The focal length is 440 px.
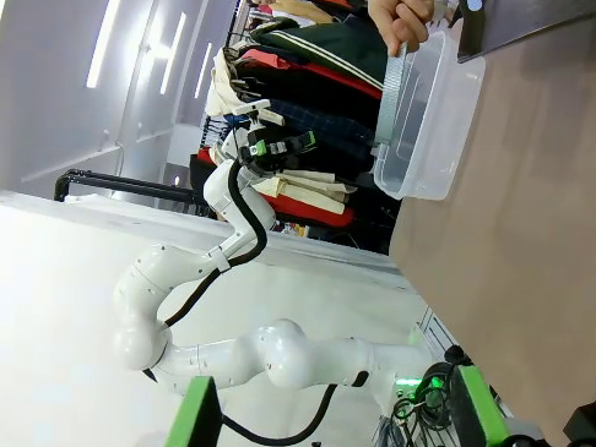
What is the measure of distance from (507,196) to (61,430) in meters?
2.611

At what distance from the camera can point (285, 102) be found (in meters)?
1.852

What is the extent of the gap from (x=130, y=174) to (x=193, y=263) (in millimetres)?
3950

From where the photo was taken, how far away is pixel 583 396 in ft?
1.190

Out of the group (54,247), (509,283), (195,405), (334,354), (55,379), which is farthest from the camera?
(55,379)

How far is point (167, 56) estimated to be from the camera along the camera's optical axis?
182.86 inches

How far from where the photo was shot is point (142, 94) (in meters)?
4.246

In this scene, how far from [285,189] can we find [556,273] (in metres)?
1.576

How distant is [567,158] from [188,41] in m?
5.657

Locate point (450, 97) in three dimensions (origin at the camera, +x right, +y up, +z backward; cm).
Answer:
(26.5, 22.7, -73.0)

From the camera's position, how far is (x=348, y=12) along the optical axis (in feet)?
10.092

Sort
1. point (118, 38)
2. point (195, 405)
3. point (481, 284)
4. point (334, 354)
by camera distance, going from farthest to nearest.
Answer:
point (118, 38), point (334, 354), point (481, 284), point (195, 405)

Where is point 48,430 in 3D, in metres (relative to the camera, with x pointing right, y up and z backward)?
(-1.512, -1.191, -2.141)

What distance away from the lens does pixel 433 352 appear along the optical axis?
0.985m

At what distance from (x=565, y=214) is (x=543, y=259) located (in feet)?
0.209

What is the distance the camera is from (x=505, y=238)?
58.8 centimetres

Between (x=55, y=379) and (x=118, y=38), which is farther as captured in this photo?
(x=118, y=38)

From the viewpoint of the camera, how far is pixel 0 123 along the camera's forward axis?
188.2 cm

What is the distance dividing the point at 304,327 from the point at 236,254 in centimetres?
118.9

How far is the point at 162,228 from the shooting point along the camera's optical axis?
6.720 feet

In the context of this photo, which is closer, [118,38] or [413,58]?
[413,58]

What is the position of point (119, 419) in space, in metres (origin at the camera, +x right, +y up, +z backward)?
(-1.001, -1.056, -2.139)
